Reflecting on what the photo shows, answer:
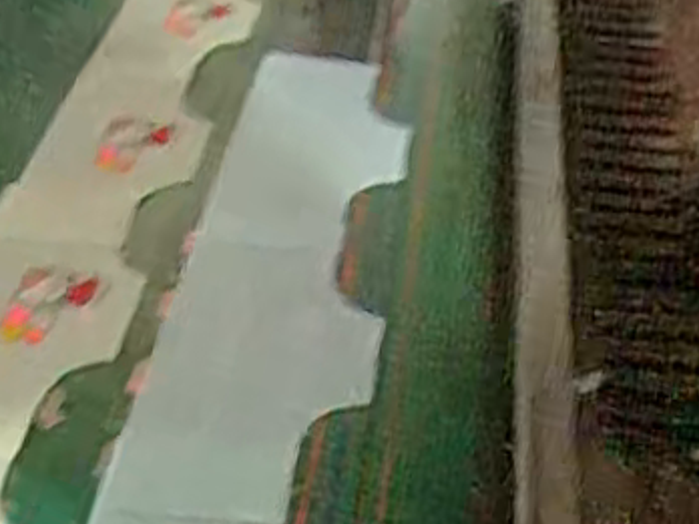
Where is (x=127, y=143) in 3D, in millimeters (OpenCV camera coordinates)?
(-193, -103, 1008)

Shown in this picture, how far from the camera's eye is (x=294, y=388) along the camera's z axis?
2.650ft

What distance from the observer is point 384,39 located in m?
1.405

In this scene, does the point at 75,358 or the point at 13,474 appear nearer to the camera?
the point at 13,474

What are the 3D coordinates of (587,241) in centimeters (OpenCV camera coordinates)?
(24.0, -2.0, 115.6)

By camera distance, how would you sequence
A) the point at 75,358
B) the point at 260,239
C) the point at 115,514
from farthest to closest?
the point at 260,239 > the point at 75,358 > the point at 115,514

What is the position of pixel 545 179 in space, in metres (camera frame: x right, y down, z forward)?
(0.192, -0.080, 1.124)

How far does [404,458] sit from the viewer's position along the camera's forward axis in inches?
30.97

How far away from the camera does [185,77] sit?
1064 mm

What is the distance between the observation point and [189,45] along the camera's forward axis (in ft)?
3.996

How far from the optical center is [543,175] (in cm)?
111.8

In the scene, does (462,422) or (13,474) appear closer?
(13,474)

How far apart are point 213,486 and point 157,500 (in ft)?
0.119

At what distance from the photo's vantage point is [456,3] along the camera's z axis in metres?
1.340

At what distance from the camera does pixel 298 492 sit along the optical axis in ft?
2.355

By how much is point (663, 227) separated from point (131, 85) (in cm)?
51.9

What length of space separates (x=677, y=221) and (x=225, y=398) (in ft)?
1.716

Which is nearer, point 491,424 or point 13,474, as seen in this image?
point 13,474

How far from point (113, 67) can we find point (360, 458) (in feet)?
1.507

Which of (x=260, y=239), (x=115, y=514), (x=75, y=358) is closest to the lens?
(x=115, y=514)

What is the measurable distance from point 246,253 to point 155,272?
70 mm

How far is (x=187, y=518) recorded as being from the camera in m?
0.685
